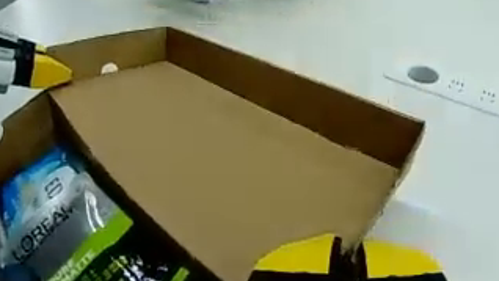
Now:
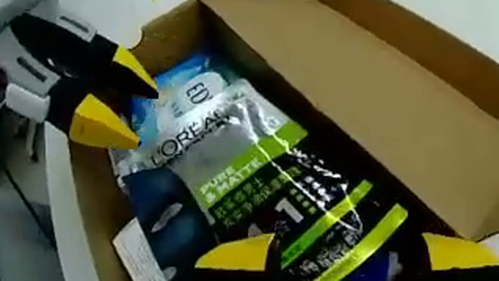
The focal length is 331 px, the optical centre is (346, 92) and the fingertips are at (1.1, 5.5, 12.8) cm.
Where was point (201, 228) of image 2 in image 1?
out of view
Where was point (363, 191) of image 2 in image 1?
[181, 277]
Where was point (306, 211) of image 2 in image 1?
out of view
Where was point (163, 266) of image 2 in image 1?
out of view
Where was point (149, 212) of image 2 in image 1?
out of view
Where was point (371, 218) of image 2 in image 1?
out of view
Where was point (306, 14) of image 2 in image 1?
[153, 82]
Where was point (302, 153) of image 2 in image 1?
[128, 242]
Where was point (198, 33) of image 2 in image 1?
[53, 127]
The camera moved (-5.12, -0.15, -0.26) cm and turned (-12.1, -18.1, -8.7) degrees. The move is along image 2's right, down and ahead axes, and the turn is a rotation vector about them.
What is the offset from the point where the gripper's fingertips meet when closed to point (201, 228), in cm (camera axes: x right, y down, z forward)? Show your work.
Same point in image 1: out of view, so can't triangulate
Estimated depth ~ 15.2 cm
Right of the camera ~ -7.7 cm
Down from the camera ~ 7.2 cm
Offset = (right, down, depth) - fingertips = (-7.7, 7.2, 15.2) - (1.1, 5.5, 12.8) = (-8.8, 1.7, 2.4) cm
If I closed now, would that point be between the fingertips? no
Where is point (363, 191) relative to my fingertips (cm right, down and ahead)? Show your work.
Same point in image 1: (181, 277)
Lens distortion: too large to triangulate
Estimated depth ~ 16.0 cm
Right of the camera = (x - centre x) * depth / focal length = (363 - 346) * 16.0 / 331 = 0.8 cm
Down from the camera = (y - centre y) * depth / focal length = (191 - 92) * 16.0 / 331 = 4.8 cm
Offset = (right, down, depth) - fingertips = (0.8, 4.8, 16.0) - (1.1, 5.5, 12.8) = (-0.3, -0.7, 3.2) cm
If I closed now, would that point be between the fingertips? no
